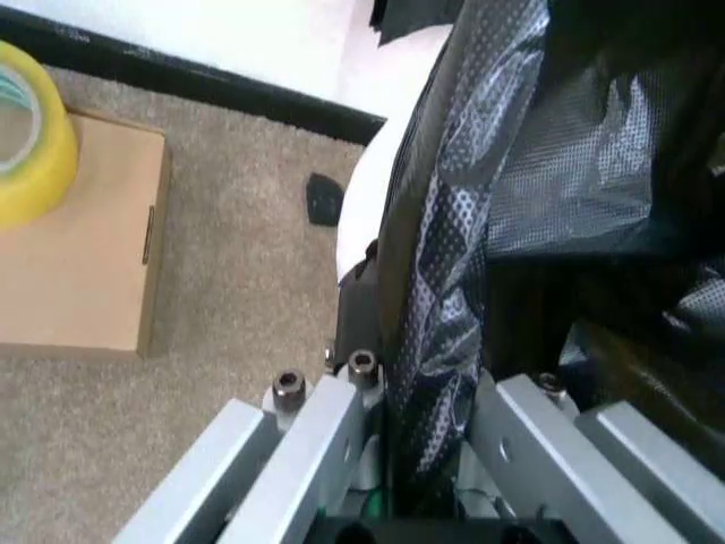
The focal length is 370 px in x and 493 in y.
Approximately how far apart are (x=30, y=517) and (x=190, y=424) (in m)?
0.140

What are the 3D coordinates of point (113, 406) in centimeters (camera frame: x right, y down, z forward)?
(-25.8, 10.4, 37.9)

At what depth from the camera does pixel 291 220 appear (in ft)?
1.688

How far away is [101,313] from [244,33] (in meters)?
0.279

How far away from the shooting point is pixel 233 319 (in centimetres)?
45.4

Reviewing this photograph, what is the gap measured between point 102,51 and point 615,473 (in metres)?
0.557

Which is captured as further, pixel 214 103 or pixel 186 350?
pixel 214 103

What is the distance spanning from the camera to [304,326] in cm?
48.5

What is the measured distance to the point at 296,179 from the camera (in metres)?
0.532

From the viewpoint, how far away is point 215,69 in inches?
18.49

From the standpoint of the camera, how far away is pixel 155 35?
42.8 centimetres

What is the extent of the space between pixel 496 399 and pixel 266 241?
444mm

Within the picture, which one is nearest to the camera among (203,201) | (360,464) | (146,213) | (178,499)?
(178,499)

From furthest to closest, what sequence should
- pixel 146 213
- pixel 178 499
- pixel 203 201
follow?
pixel 203 201, pixel 146 213, pixel 178 499

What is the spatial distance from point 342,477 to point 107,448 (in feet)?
1.300

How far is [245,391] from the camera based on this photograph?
438mm

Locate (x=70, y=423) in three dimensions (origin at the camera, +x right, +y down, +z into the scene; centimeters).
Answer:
(-28.8, 11.1, 36.1)

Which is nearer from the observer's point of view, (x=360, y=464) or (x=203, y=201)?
(x=360, y=464)

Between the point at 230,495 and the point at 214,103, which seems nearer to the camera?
the point at 230,495

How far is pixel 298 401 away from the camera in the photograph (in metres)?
0.091

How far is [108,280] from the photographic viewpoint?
360 millimetres

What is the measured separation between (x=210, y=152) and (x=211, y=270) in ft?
0.411

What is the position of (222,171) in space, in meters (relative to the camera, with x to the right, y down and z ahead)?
(-0.186, -0.104, 0.493)
